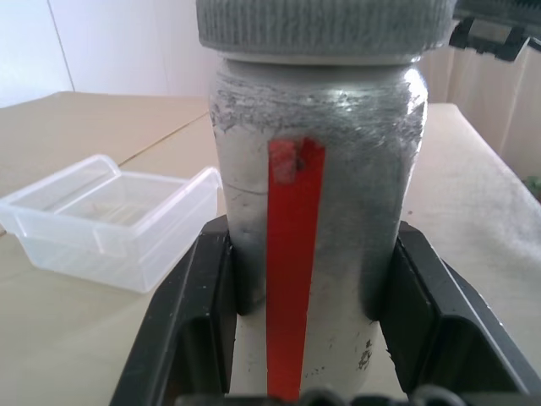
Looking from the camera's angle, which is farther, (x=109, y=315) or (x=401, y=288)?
(x=109, y=315)

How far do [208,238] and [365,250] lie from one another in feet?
0.117

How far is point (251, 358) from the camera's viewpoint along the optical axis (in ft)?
0.304

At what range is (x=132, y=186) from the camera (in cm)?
26.3

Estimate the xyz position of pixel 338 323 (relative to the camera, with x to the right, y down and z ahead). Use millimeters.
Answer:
(16, 27, 77)

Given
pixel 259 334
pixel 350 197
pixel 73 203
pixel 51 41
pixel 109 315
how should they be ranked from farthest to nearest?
pixel 51 41, pixel 73 203, pixel 109 315, pixel 259 334, pixel 350 197

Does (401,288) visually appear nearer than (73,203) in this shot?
Yes

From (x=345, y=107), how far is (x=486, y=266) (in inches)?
7.64

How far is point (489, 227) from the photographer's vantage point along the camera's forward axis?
0.238 metres

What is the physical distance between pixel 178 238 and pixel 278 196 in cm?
14.6

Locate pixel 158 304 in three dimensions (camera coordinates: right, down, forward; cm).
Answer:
(-2.2, 1.9, 6.4)

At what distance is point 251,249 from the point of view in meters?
0.073

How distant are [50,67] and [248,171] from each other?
0.838 metres

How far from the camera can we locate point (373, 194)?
2.45 inches

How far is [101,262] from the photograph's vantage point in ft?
0.571

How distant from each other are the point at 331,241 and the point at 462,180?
29.7 cm

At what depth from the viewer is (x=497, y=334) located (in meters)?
0.061

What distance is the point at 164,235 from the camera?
0.181 m

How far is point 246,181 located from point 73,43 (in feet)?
2.907

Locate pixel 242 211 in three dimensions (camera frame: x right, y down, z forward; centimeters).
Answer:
(-0.6, 0.1, 6.9)

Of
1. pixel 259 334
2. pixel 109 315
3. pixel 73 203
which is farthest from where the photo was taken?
pixel 73 203

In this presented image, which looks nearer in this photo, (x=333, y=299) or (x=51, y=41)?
(x=333, y=299)

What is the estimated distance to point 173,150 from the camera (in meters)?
0.397
